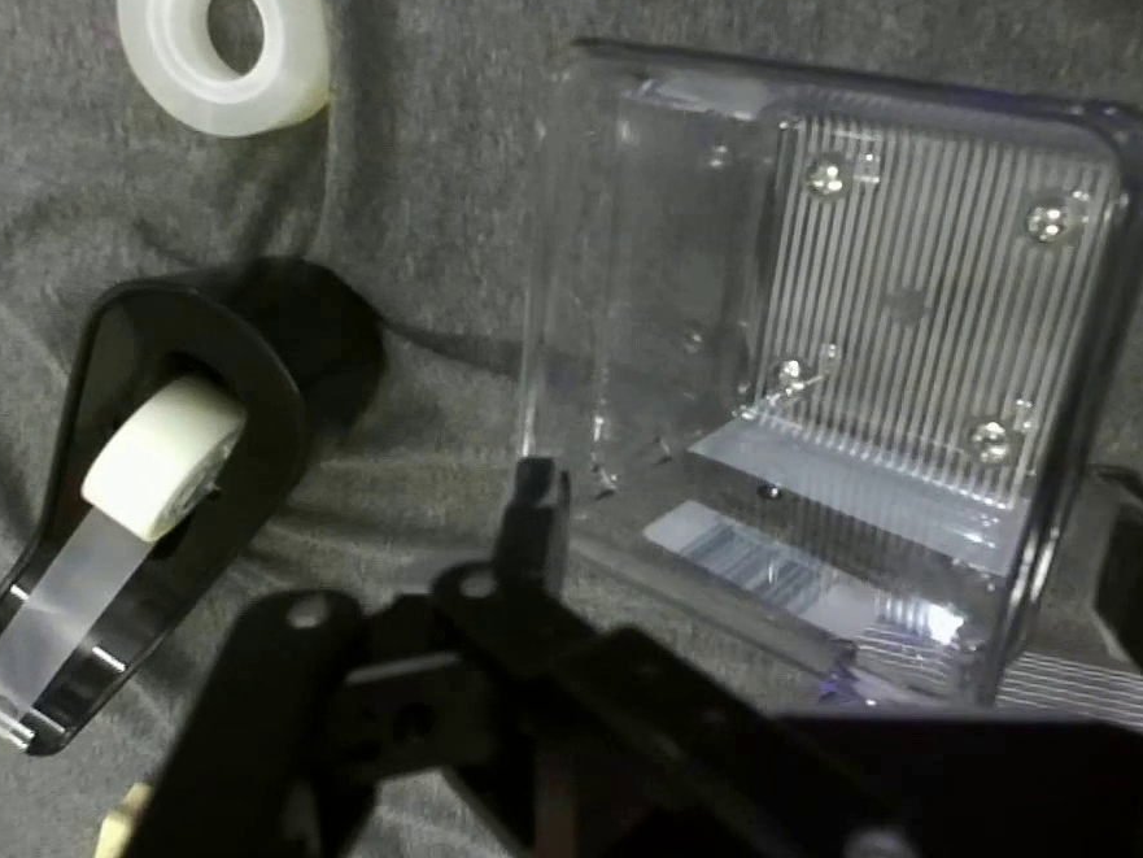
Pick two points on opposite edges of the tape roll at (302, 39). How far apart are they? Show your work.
Real size: about 5.6 cm
Edges: (118, 35), (327, 23)
Apparent size = sqrt((327 - 118)^2 + (35 - 23)^2) = 209 px
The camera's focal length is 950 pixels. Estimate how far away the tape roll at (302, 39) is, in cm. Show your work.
Distance from the camera = focal length * real size / apparent size = 950 * 5.6 / 209 = 25.5 cm
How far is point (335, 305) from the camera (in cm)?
27.1
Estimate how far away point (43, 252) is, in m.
0.296
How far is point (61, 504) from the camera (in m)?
0.262
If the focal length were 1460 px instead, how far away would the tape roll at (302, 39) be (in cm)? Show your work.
Distance from the camera = focal length * real size / apparent size = 1460 * 5.6 / 209 = 39.1 cm
